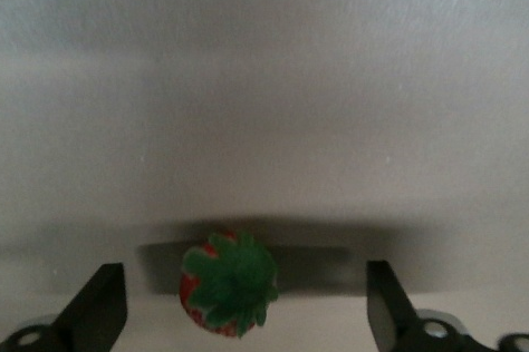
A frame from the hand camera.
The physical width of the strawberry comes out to 31 millimetres.
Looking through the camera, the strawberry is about 135 millimetres away.
